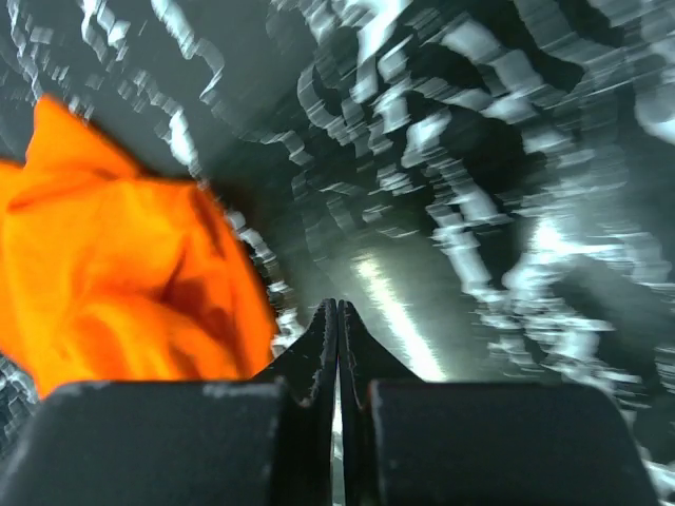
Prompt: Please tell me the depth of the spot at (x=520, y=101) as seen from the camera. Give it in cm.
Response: roughly 16.6 centimetres

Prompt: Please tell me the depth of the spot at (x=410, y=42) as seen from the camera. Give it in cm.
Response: roughly 17.6 centimetres

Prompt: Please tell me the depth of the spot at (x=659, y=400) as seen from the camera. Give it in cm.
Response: roughly 17.5 centimetres

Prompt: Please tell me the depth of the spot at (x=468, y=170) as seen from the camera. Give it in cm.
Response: roughly 18.1 centimetres

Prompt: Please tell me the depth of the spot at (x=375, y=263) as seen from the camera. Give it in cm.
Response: roughly 20.8 centimetres

